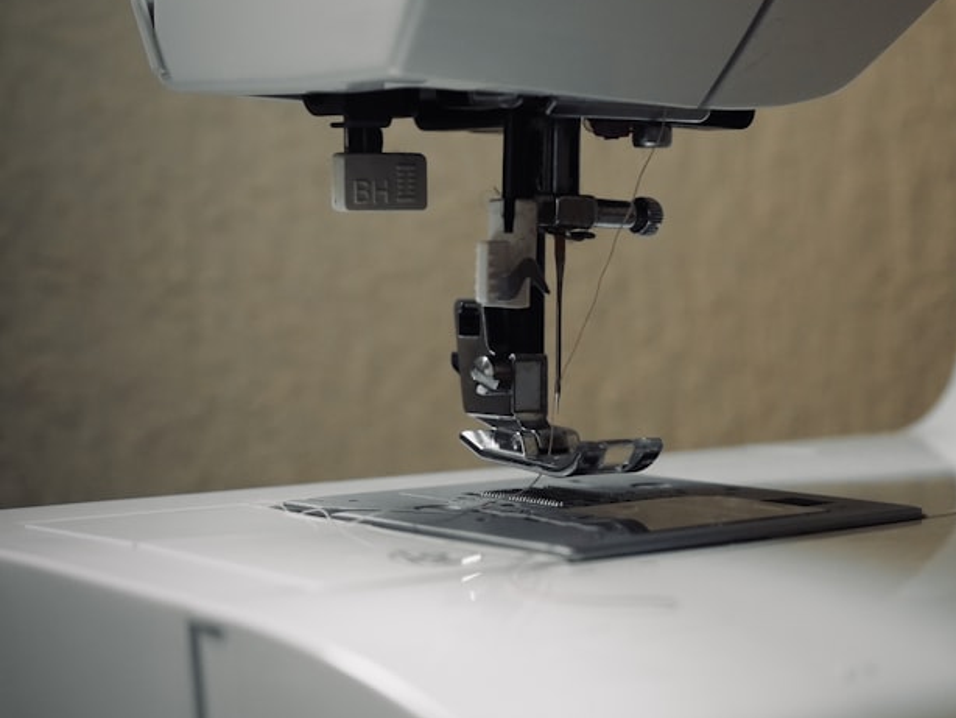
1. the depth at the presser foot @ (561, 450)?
39.9 centimetres.
